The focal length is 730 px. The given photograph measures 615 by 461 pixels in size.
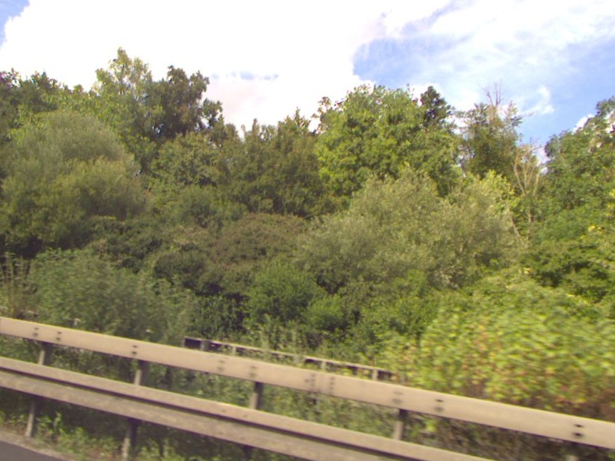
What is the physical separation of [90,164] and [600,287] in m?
22.0

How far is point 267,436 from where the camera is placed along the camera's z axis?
20.3 ft

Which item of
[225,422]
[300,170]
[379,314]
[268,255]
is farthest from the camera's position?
[300,170]

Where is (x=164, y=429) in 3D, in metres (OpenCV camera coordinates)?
(-1.48, 1.97, 7.30)

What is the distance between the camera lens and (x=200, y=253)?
1187 inches

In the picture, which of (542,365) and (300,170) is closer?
(542,365)

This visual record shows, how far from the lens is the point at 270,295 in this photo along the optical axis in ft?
86.1

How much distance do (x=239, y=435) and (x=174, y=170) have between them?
53.9 m

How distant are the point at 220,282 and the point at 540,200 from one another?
22652 millimetres

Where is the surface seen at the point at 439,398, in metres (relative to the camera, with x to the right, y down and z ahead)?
(1.04, 1.30, 5.98)

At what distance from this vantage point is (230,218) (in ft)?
118

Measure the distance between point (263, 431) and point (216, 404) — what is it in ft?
4.72

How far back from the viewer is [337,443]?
6044 millimetres

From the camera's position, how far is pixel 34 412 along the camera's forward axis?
7.62 m

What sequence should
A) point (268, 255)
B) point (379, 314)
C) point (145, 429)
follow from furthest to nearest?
point (268, 255) → point (379, 314) → point (145, 429)

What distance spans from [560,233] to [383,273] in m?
9.22

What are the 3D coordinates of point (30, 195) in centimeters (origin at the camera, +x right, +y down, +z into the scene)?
(-1197, -153, 3062)

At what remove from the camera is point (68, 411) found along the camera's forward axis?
7889mm

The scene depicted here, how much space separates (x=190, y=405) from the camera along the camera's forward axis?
6.52 metres

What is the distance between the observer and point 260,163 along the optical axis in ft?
125

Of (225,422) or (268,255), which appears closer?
(225,422)

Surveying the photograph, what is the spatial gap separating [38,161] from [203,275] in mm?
9718

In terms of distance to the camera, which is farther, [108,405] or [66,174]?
[66,174]
